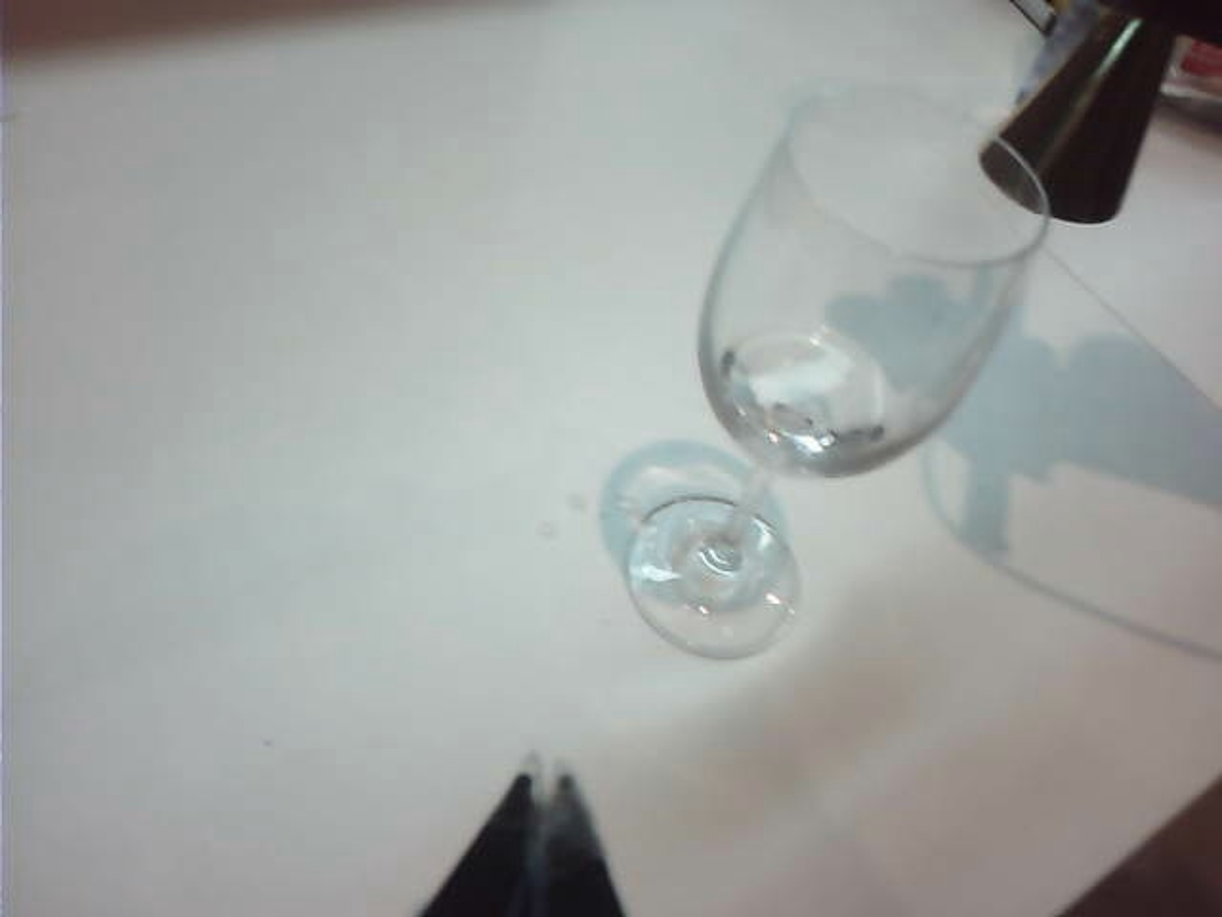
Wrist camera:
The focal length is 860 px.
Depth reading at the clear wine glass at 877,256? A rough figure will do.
Around 19 centimeters.

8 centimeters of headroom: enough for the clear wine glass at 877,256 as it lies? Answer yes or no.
No.

